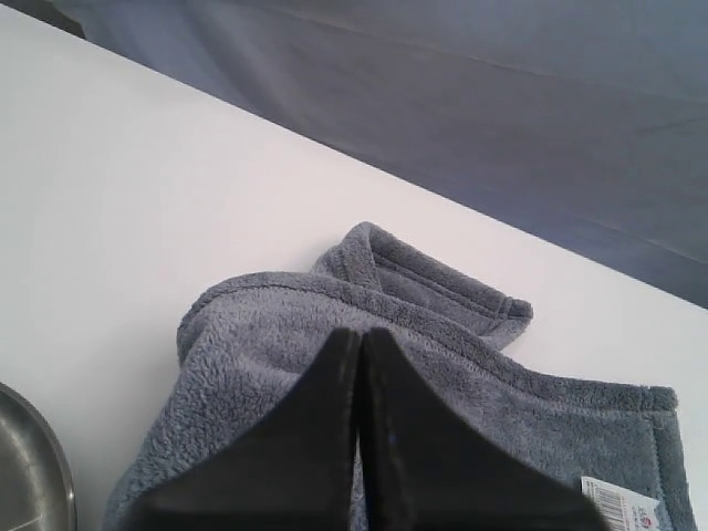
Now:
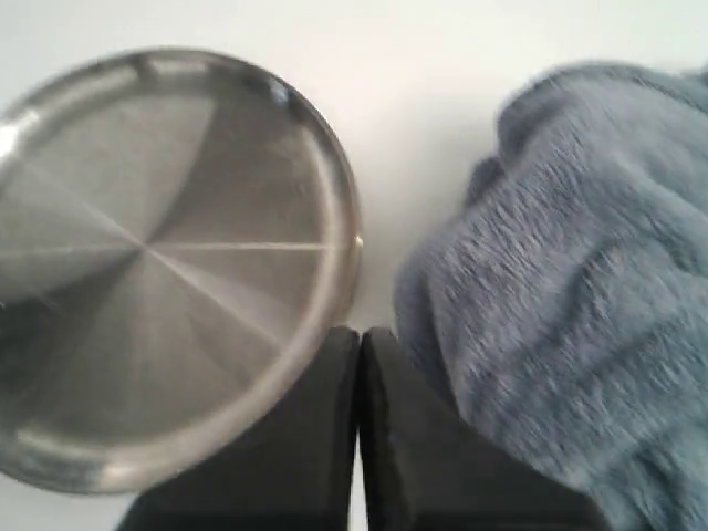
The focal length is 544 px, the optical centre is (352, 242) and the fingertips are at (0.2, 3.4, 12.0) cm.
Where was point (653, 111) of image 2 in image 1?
[274, 308]
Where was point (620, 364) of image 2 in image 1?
out of view
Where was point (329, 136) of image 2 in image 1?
[25, 408]
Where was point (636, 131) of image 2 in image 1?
[259, 331]
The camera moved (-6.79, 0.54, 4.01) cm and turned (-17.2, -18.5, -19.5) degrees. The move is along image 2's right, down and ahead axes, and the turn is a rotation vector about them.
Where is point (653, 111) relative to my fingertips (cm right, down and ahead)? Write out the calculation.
In image 1: (274, 308)
Lens distortion: small
With the camera's turn undone = (274, 308) rotated by (17.2, 18.5, 19.5) degrees = (460, 145)
Shift in x = 460 - 653 = -193 px
Pixels from centre = 460 - 352 = 108 px
Depth = (focal length * move right - pixels from centre * move ahead) / shift = (544 * (-6.79) - 108 * 4.01) / (-193) = (-3693.76 - 433.08) / (-193) = -4126.84 / (-193) = 21.4 cm
Right of the camera ~ 11.7 cm
Down from the camera ~ -5.1 cm
Offset = (right, down, depth) - fingertips = (11.7, -5.1, 21.4) - (0.2, 3.4, 12.0) = (11.5, -8.5, 9.4) cm
Between the fingers? no
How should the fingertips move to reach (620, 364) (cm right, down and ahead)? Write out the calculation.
In image 1: out of view, so can't triangulate
Depth ~ 17.1 cm
Right of the camera = (x - centre x) * depth / focal length = (620 - 352) * 17.1 / 544 = 8.4 cm
Down from the camera = (y - centre y) * depth / focal length = (364 - 242) * 17.1 / 544 = 3.8 cm
Offset = (right, down, depth) - fingertips = (8.4, 3.8, 17.1) - (0.2, 3.4, 12.0) = (8.2, 0.4, 5.1) cm
Between the fingers? no
